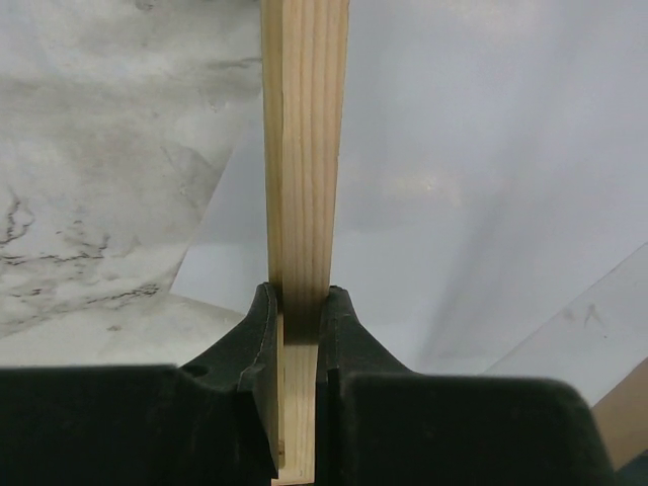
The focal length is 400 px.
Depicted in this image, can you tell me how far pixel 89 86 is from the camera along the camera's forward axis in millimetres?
130

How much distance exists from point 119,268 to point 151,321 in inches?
1.27

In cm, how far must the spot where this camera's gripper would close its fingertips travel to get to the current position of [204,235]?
5.5

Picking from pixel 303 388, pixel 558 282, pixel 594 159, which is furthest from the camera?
pixel 558 282

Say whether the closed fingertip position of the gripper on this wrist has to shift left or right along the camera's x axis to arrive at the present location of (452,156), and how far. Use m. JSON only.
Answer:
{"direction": "right", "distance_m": 0.060}

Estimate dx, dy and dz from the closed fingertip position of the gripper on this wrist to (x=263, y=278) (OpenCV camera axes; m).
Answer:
(-0.023, -0.004, 0.037)

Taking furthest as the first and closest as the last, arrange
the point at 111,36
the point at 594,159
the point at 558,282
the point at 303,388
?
the point at 558,282, the point at 594,159, the point at 303,388, the point at 111,36

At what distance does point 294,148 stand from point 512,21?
102mm

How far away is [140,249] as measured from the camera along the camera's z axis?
0.545ft

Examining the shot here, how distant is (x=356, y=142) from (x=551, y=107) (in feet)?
0.276

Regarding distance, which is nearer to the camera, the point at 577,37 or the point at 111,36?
the point at 111,36

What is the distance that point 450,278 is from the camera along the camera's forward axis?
0.208 m

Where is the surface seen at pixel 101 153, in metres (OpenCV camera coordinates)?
(-0.082, -0.034, 0.142)

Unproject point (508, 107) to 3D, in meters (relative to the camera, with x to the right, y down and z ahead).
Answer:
(0.075, -0.057, 0.161)

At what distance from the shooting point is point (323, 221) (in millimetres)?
117

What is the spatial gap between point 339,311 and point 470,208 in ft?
0.337

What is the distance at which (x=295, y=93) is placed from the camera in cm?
9.9

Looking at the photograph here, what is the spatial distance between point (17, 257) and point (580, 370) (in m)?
0.339

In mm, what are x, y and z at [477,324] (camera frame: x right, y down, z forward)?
(88, 45, 231)

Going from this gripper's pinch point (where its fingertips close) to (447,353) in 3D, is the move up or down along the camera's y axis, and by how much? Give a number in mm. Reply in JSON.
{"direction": "down", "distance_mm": 46}

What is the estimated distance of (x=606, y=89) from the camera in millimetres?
164

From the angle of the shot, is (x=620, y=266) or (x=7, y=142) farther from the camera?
(x=620, y=266)

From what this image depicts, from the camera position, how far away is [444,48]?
144mm

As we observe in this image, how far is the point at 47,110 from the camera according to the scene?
0.432 ft

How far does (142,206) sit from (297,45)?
0.315 ft

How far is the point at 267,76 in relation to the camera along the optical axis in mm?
108
